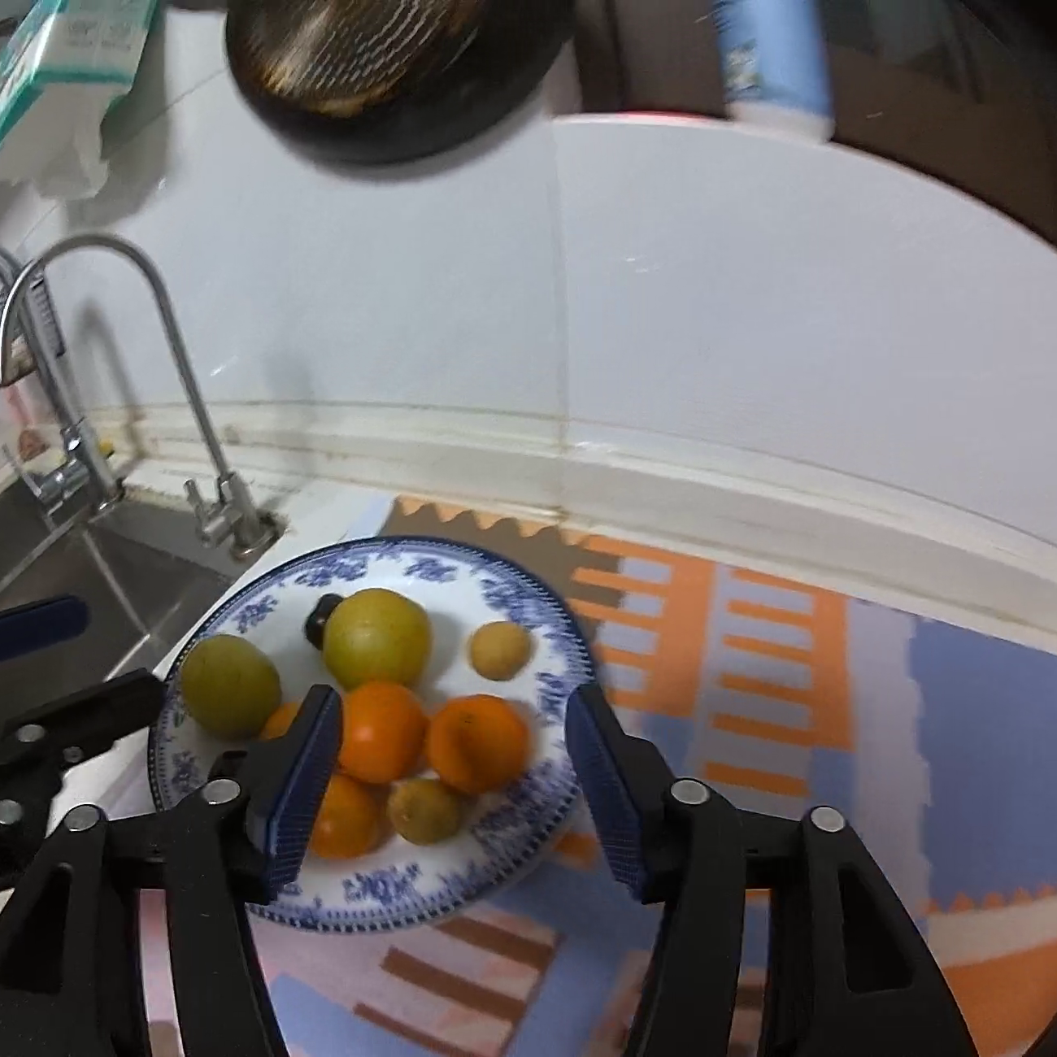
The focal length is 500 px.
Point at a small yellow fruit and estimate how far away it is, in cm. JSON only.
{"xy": [498, 647], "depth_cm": 22.1}
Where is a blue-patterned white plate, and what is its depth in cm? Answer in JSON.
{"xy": [398, 886], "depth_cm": 15.2}
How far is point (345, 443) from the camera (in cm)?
37.4
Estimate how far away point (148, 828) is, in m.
0.066
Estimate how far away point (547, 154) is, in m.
0.195
